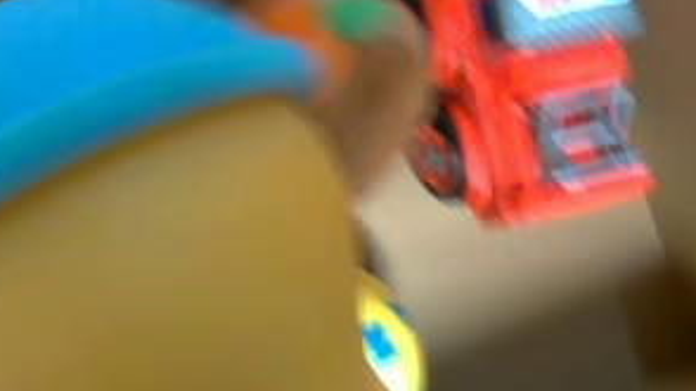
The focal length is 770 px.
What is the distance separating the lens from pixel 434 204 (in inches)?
11.13

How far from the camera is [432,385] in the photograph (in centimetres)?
27.8

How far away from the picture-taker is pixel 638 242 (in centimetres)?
30.1

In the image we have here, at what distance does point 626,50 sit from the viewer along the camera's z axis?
28.3 cm

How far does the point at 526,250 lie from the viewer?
0.952 feet

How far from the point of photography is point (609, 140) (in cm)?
23.8

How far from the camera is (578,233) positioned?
29.5 cm

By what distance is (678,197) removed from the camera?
0.28 m

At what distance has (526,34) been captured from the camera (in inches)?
8.87
